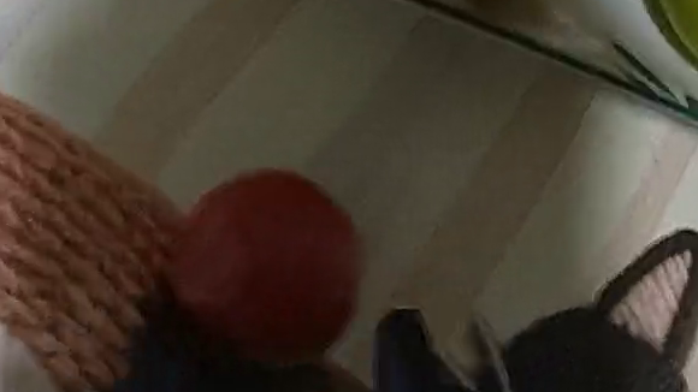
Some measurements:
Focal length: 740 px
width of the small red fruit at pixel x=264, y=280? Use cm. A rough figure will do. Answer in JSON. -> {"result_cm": 3}
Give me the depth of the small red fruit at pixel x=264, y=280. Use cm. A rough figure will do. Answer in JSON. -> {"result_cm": 11}
